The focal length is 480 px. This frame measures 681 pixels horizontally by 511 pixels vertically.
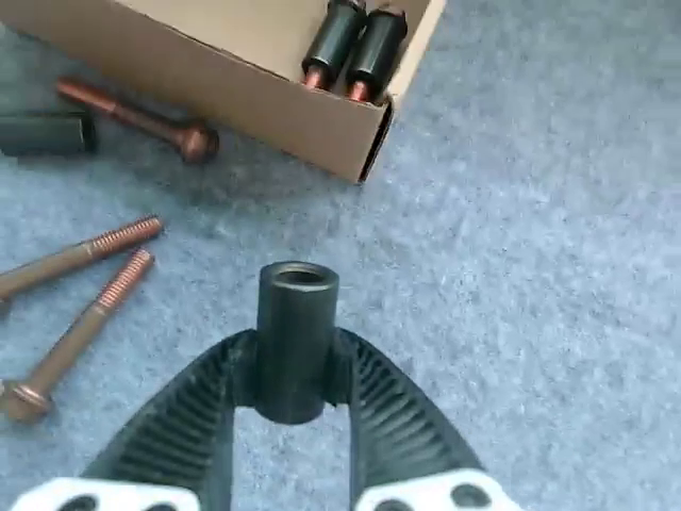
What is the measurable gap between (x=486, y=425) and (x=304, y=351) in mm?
121

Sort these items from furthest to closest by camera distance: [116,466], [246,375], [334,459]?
[334,459], [246,375], [116,466]

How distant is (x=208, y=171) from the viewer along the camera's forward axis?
223 mm

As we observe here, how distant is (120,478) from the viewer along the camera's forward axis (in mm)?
78

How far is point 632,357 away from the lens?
216 mm

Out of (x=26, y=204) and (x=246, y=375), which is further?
(x=26, y=204)

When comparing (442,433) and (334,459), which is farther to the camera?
(334,459)

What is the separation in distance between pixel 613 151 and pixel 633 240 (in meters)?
0.05

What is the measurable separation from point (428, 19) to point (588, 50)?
0.15 m

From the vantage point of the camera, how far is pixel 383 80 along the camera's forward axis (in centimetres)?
22.3

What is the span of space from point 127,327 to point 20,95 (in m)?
0.12

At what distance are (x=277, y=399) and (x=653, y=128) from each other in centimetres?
24.9

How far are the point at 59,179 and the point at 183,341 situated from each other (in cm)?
9.3

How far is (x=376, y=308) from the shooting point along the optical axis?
0.21 meters

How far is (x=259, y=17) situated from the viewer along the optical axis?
9.56 inches

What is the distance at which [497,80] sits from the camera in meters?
0.26

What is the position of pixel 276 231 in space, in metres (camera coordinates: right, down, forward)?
(-0.033, -0.011, 0.218)

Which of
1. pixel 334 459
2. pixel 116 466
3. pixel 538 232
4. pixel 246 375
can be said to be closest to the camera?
pixel 116 466

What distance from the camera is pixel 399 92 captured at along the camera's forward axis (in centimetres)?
16.3

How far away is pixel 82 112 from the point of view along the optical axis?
0.683 feet

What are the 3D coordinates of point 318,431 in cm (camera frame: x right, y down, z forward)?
(-1.2, 7.0, 19.2)

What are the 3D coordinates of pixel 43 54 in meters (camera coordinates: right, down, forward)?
(-0.148, -0.097, 0.232)

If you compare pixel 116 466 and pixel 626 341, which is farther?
pixel 626 341
